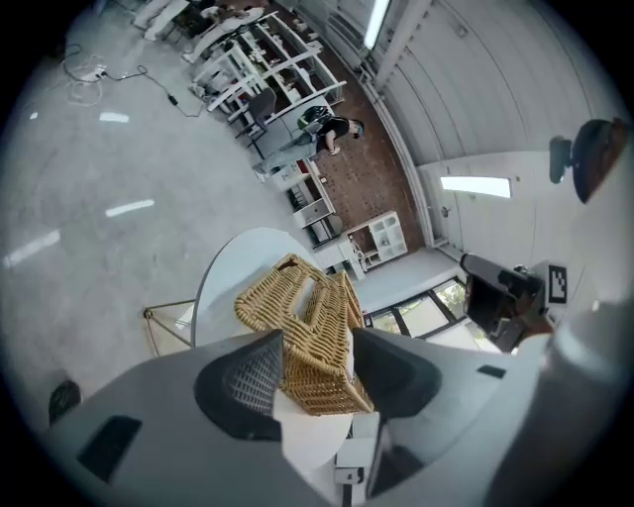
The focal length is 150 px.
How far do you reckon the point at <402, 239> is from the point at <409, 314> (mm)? roughly 1623 millimeters
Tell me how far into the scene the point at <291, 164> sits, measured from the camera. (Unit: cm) roughly 225.8 centimeters
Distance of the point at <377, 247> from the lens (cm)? roughly 321.4 centimeters
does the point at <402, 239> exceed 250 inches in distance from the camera no
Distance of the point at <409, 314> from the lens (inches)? roughly 99.1 inches
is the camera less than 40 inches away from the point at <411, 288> no
